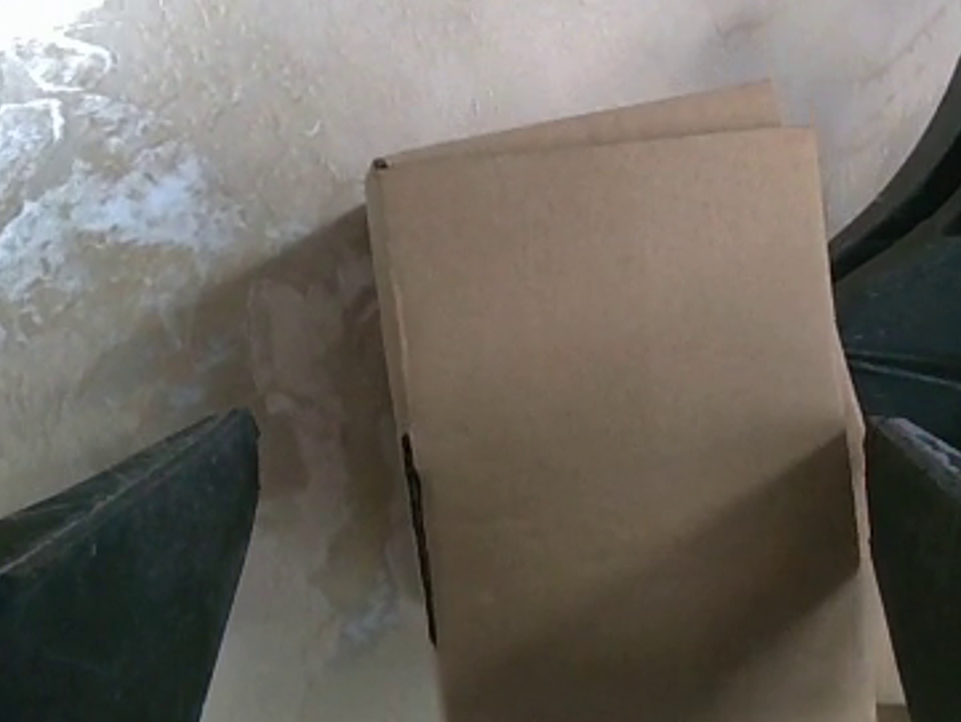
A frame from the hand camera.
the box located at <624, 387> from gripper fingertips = 1.6 cm
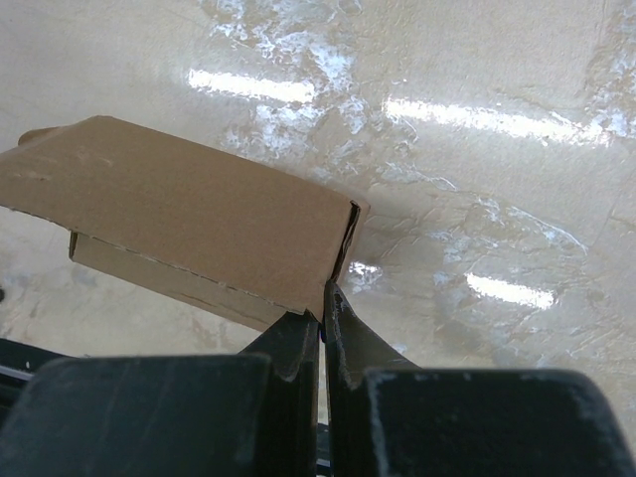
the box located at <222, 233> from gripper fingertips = 4.9 cm
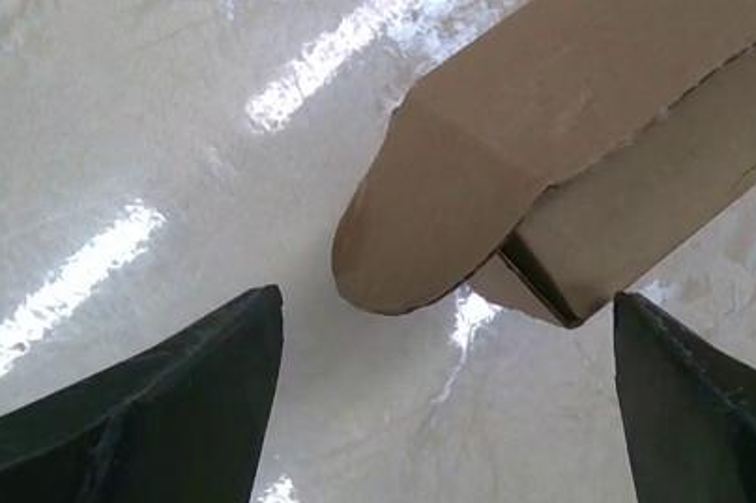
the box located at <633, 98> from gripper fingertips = 5.8 cm
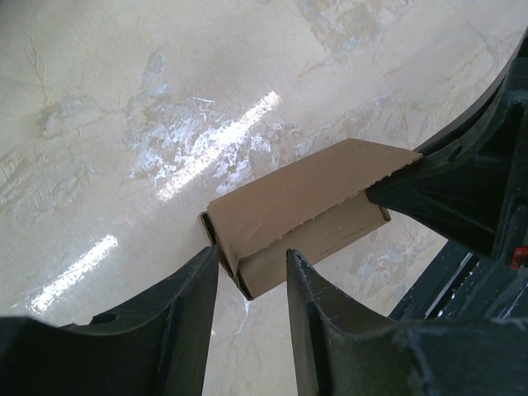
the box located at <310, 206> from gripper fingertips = 4.0 cm
